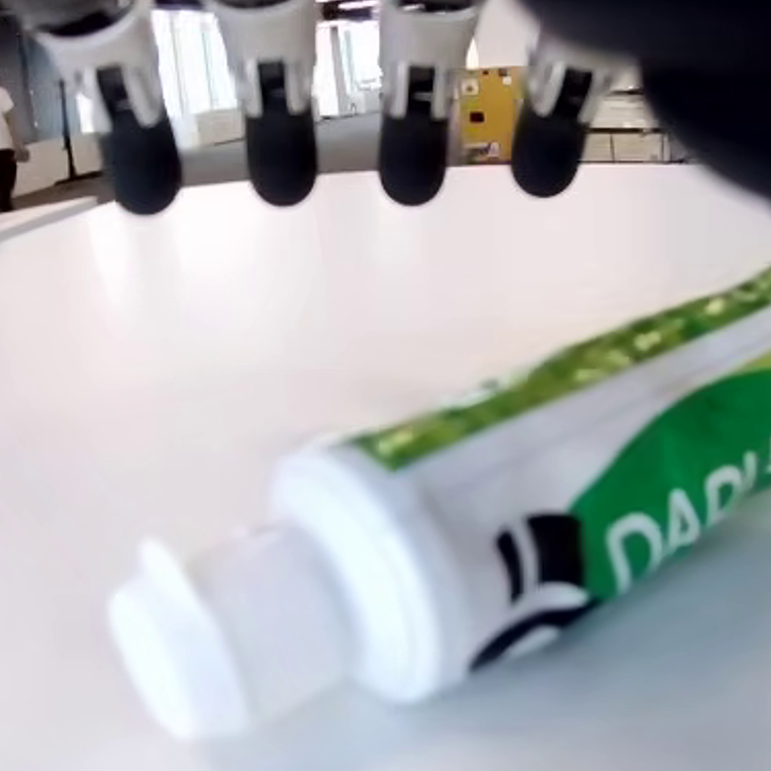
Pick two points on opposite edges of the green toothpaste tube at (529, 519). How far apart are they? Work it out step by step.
Physical span ≈ 2.5 cm
Edge pixels: (478, 388), (569, 622)
Span in pixels = √((569 - 478)² + (622 - 388)²) = 251 px
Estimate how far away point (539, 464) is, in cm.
7.9
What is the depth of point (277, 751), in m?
0.08
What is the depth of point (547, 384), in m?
0.09
